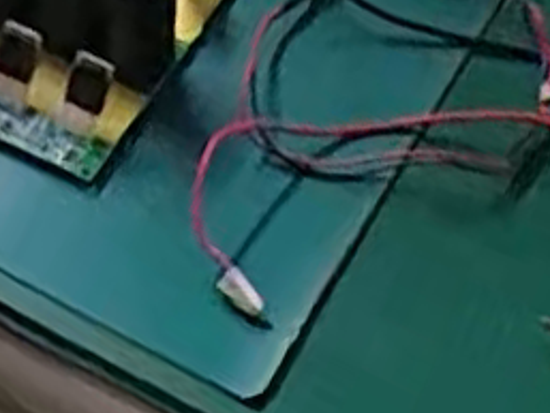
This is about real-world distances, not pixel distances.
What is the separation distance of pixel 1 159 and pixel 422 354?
17.4 centimetres

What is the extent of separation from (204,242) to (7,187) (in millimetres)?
82

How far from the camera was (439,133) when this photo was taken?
508mm

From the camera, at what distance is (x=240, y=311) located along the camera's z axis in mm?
457

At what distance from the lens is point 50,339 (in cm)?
45.5

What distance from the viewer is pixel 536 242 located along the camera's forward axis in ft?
1.584

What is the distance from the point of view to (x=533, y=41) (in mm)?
546

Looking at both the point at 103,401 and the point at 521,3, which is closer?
the point at 103,401

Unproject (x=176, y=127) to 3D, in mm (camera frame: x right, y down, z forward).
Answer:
(-38, -31, 499)

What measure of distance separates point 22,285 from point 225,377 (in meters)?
0.081

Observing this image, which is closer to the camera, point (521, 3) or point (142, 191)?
point (142, 191)

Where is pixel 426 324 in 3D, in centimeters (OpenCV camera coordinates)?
(5.4, 4.2, 47.3)

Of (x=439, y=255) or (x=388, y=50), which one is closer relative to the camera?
(x=439, y=255)

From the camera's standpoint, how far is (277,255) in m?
0.471

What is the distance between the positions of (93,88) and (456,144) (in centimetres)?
14.1

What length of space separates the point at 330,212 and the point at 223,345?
0.071 m

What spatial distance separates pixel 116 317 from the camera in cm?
45.5

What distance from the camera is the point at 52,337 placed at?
455mm

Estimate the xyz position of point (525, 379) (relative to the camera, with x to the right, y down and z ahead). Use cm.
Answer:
(8.6, 6.0, 46.5)

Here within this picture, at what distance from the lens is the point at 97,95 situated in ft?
1.618

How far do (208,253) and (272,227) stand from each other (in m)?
0.028
